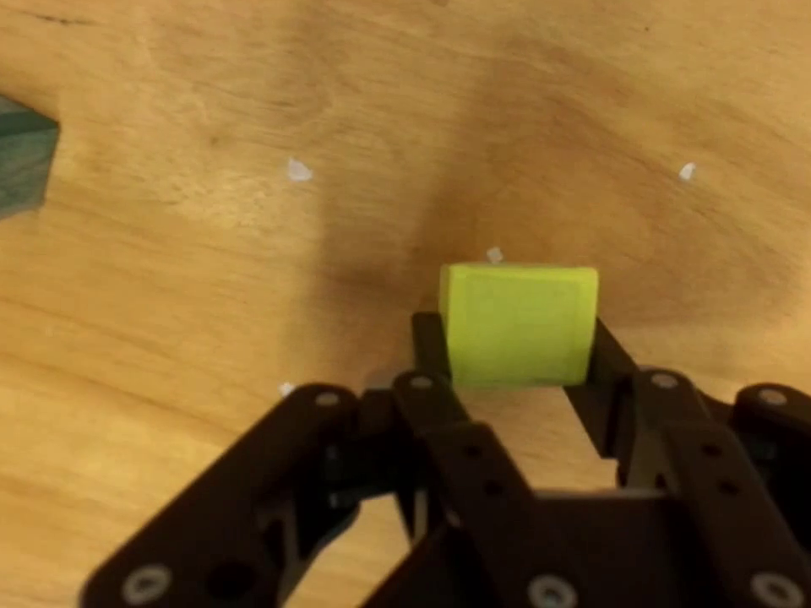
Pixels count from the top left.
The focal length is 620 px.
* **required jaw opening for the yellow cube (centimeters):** 3.7
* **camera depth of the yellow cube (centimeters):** 15.0
